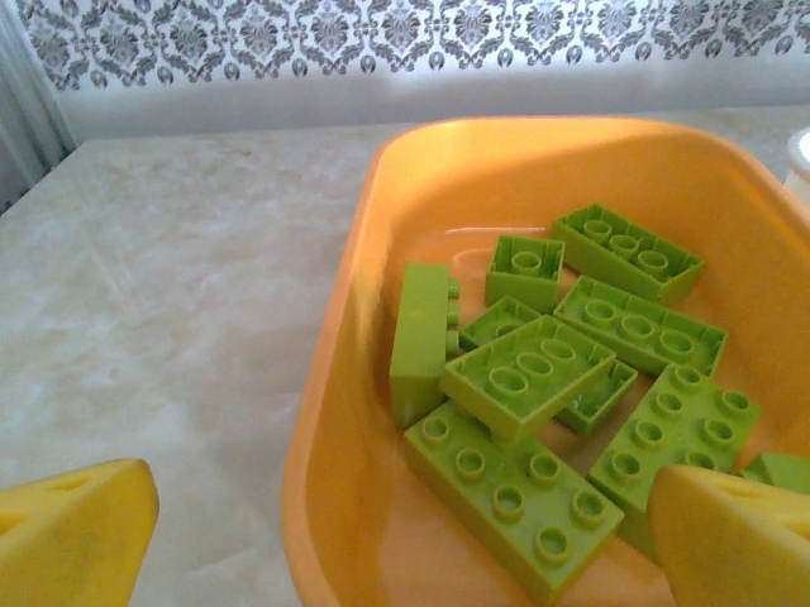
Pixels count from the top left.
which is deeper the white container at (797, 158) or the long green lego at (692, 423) white container
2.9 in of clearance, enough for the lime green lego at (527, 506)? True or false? true
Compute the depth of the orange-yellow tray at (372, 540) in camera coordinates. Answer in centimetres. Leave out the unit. 15.3
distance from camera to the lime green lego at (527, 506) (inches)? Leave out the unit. 5.7
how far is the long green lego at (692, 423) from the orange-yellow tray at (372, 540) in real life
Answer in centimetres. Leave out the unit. 11.0
